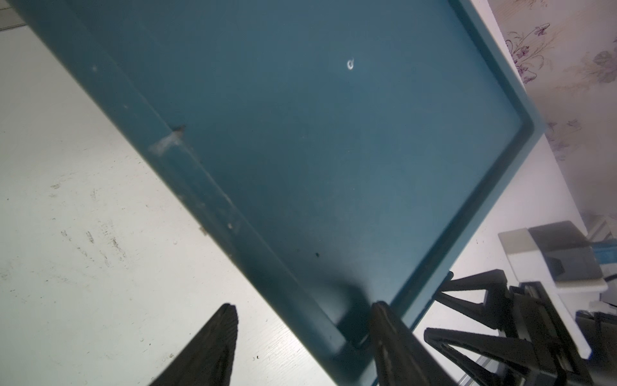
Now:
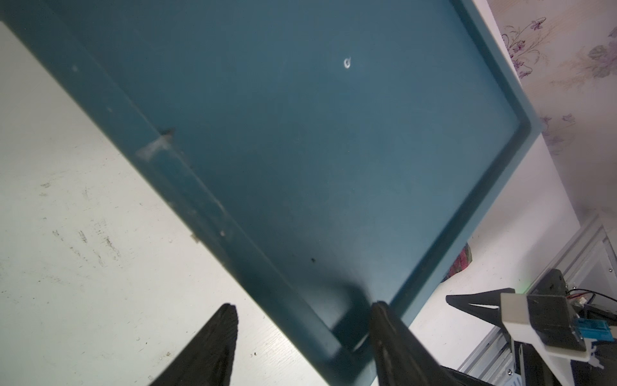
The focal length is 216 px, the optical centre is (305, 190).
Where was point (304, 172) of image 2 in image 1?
[310, 175]
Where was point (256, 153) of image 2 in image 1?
[263, 156]
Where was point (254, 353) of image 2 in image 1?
[256, 357]
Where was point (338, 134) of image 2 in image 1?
[343, 138]
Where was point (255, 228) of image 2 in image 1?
[261, 229]
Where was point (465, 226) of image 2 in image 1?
[469, 230]
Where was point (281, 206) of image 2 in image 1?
[287, 208]
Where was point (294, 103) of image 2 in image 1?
[300, 108]
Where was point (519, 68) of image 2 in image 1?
[523, 73]
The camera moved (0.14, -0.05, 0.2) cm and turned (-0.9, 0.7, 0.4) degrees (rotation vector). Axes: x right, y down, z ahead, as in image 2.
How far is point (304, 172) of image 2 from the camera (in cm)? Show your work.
Match in image 1: (310, 175)
Lens distortion: small
Without the rotation = (310, 175) rotated by (0.9, -0.7, -0.4) degrees = (307, 172)
Disparity in x = 307 − 304 = 3 px, too small to triangulate
Depth ≈ 10.3 cm
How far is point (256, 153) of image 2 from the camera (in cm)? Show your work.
Match in image 1: (263, 156)
Lens distortion: small
Without the rotation = (263, 156) rotated by (0.9, -0.7, -0.4) degrees = (260, 153)
Disparity in x = 260 − 256 = 4 px, too small to triangulate
Depth ≈ 9.5 cm
